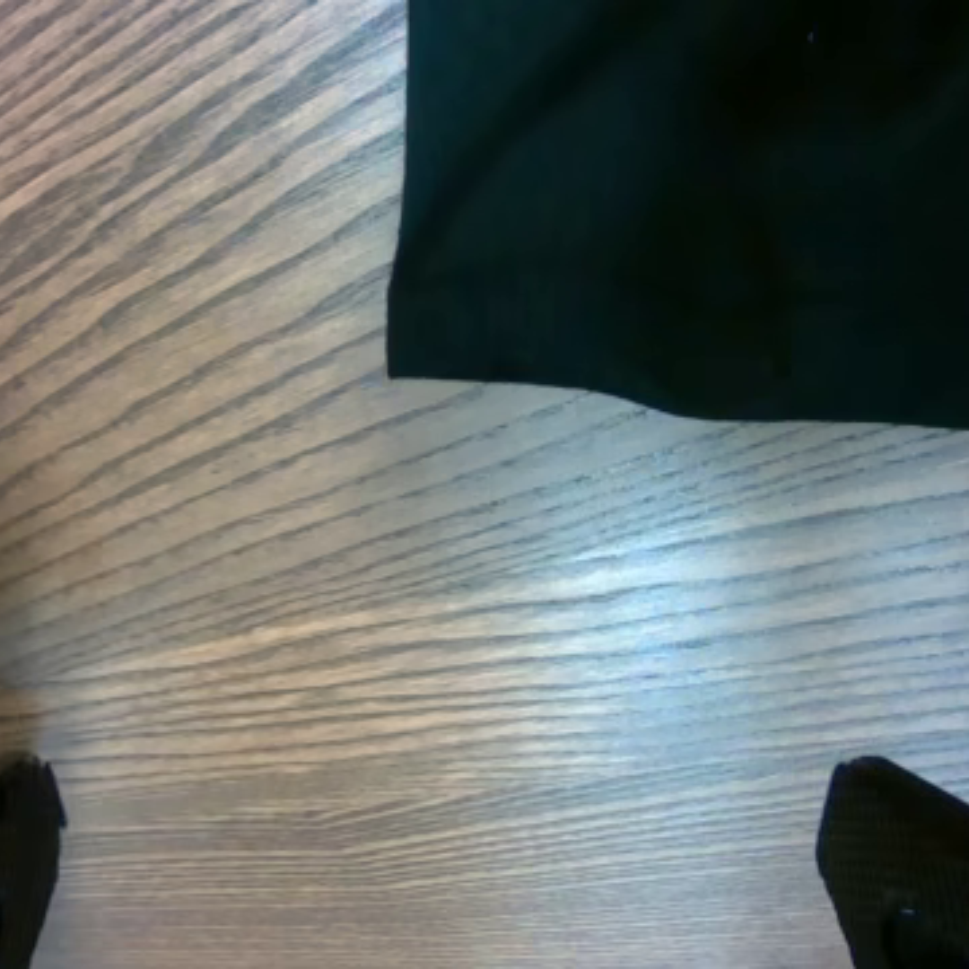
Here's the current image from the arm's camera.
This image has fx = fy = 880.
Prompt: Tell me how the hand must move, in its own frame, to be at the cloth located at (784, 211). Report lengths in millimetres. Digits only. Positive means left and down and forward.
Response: (-56, -52, +76)

